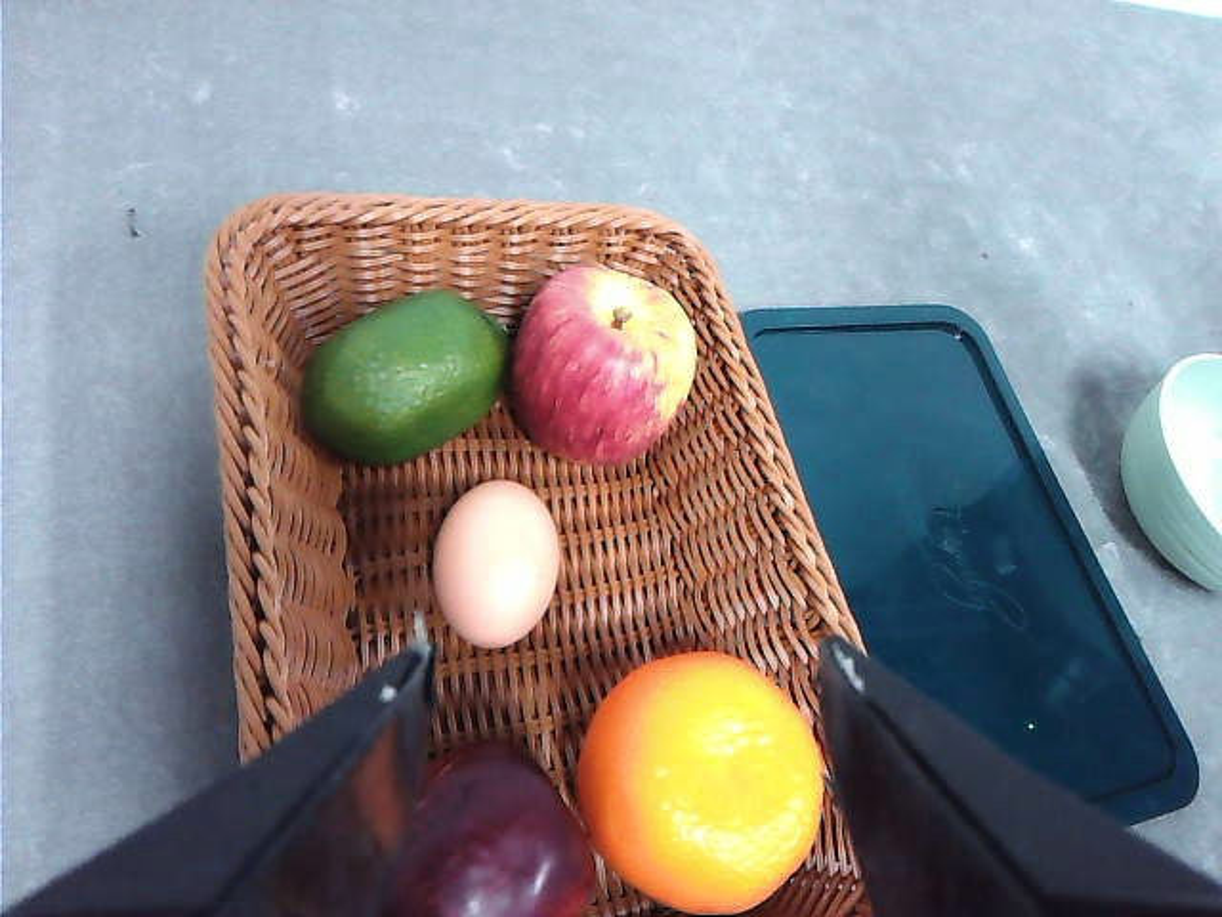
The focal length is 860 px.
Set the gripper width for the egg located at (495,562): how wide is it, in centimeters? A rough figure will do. 4 cm
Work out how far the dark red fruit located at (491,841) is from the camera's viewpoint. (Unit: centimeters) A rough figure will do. 23 cm
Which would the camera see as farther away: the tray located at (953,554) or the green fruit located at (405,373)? the tray
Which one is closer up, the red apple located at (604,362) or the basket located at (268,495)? the basket
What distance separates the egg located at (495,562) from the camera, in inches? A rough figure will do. 12 in
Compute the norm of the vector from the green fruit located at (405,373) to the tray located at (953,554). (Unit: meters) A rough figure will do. 0.27 m
